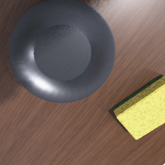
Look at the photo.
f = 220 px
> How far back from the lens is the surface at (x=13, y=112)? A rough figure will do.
It's roughly 34 centimeters from the lens.
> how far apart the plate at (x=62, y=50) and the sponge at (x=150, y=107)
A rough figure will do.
roughly 15 centimeters
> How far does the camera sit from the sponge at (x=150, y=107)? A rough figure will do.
33 centimeters.
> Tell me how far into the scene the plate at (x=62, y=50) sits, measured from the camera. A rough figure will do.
Depth: 30 centimeters.
